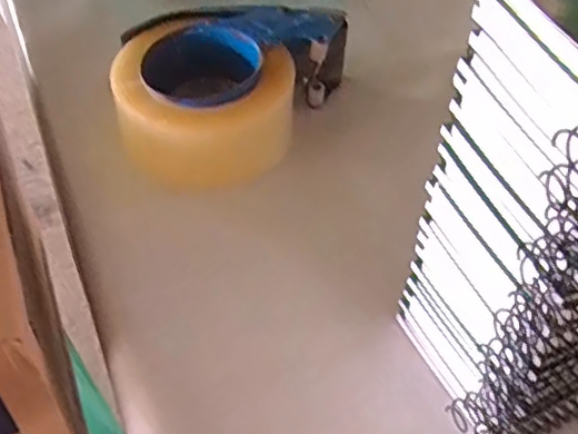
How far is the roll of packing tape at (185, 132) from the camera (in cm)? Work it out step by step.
Edges: (112, 94), (294, 94)
Real size ≈ 12.3 cm
Size in pixels = 294 - 112 = 182 px
Focal length ≈ 690 px
Depth = focal length · real size / size in pixels = 690 · 12.3 / 182 = 46.6 cm
